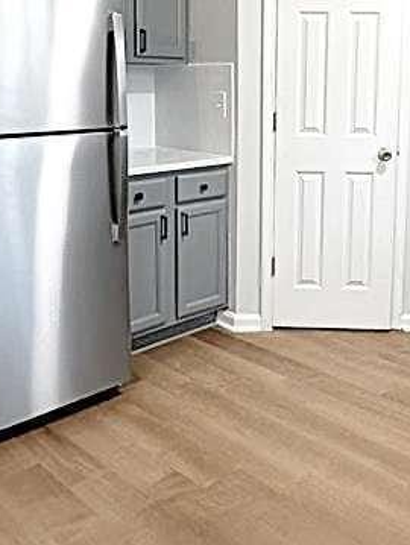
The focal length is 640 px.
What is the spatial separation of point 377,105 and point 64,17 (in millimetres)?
1657

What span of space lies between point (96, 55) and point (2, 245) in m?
0.79

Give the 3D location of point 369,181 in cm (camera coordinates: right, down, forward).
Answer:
(86, -48, 325)

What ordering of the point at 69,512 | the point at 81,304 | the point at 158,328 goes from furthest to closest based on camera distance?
the point at 158,328, the point at 81,304, the point at 69,512

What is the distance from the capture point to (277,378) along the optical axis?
2.98 metres

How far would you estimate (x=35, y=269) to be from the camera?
2417mm

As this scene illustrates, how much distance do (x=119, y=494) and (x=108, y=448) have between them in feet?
0.90

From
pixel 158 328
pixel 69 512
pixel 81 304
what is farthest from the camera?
pixel 158 328

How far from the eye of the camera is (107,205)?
2568 mm

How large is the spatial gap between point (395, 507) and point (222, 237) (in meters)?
1.66

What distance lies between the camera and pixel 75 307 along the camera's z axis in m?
2.58

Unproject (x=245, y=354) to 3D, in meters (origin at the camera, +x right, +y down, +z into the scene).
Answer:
(0.20, 0.39, 3.25)

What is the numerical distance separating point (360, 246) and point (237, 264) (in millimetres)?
662

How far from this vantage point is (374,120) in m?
3.15

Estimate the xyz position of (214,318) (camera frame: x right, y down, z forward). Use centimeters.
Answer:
(6, 24, 361)

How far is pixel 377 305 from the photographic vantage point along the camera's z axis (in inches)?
135

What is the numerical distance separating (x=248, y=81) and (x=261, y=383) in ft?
4.87

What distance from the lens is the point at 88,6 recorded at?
2299 mm

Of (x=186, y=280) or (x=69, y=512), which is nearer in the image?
(x=69, y=512)

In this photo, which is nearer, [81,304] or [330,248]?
[81,304]

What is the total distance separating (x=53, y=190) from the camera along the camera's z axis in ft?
7.82

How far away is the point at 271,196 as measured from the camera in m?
3.32

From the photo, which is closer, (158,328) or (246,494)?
(246,494)
